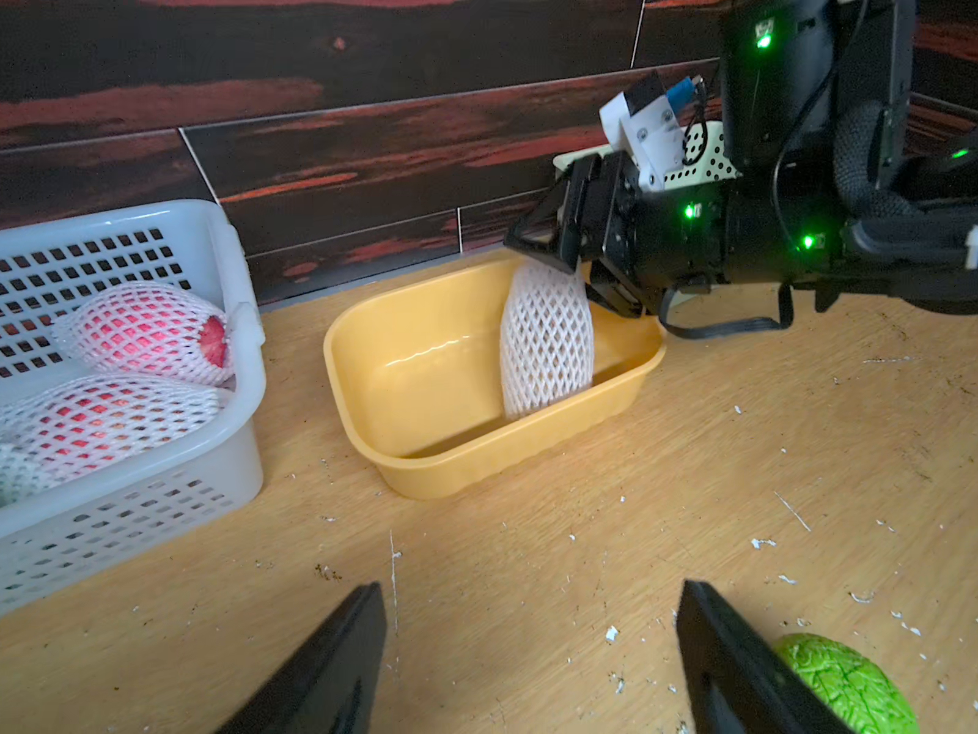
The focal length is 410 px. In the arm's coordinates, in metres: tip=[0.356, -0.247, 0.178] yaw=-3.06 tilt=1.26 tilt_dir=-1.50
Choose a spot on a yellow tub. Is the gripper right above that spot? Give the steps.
Yellow tub: pixel (430, 394)
Going straight down, the gripper lands at: (508, 722)
Offset right in the picture ≈ -0.071 m
Offset up in the picture ≈ 0.199 m
Picture right, in the arm's axes = (cos(yaw), sin(yaw)) = (cos(-3.06), sin(-3.06)) = (-0.997, -0.082)
Picture up, in the arm's axes = (-sin(yaw), cos(yaw)) = (0.082, -0.997)
Move = offset right · picture right + offset up · picture up = -0.071 · (-0.997, -0.082) + 0.199 · (0.082, -0.997) = (0.087, -0.193) m
Target = tip + move = (0.356, -0.247) + (0.087, -0.193) = (0.443, -0.440) m
Distance to move = √(0.087² + (-0.193)²) = 0.212 m
Lined up (within 0.02 m)? 0.212 ≥ 0.02, so no
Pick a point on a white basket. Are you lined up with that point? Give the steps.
White basket: pixel (227, 255)
Going straight down, the gripper lands at: (508, 722)
Offset right in the picture ≈ -0.205 m
Offset up in the picture ≈ 0.223 m
Picture right, in the arm's axes = (cos(yaw), sin(yaw)) = (cos(-3.06), sin(-3.06)) = (-0.997, -0.082)
Picture up, in the arm's axes = (-sin(yaw), cos(yaw)) = (0.082, -0.997)
Move = offset right · picture right + offset up · picture up = -0.205 · (-0.997, -0.082) + 0.223 · (0.082, -0.997) = (0.223, -0.206) m
Target = tip + move = (0.356, -0.247) + (0.223, -0.206) = (0.579, -0.453) m
Distance to move = √(0.223² + (-0.206)²) = 0.304 m
Lined up (within 0.02 m)? 0.304 ≥ 0.02, so no
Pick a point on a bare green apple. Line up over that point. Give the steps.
Bare green apple: pixel (842, 684)
Going straight down, the gripper lands at: (508, 722)
Offset right in the picture ≈ 0.141 m
Offset up in the picture ≈ 0.005 m
Picture right, in the arm's axes = (cos(yaw), sin(yaw)) = (cos(-3.06), sin(-3.06)) = (-0.997, -0.082)
Picture up, in the arm's axes = (-sin(yaw), cos(yaw)) = (0.082, -0.997)
Move = offset right · picture right + offset up · picture up = 0.141 · (-0.997, -0.082) + 0.005 · (0.082, -0.997) = (-0.140, -0.017) m
Target = tip + move = (0.356, -0.247) + (-0.140, -0.017) = (0.216, -0.264) m
Distance to move = √((-0.140)² + (-0.017)²) = 0.141 m
Already lined up (within 0.02 m)? 0.141 ≥ 0.02, so no
